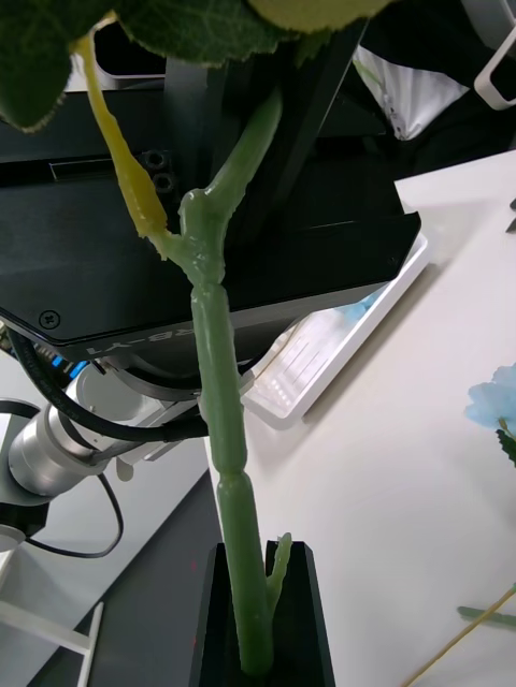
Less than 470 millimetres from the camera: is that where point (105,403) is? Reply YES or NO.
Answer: YES
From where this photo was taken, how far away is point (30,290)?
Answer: 97 millimetres
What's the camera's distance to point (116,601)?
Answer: 2689 millimetres
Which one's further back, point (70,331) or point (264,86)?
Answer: Point (70,331)
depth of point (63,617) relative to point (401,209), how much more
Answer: 2745 millimetres
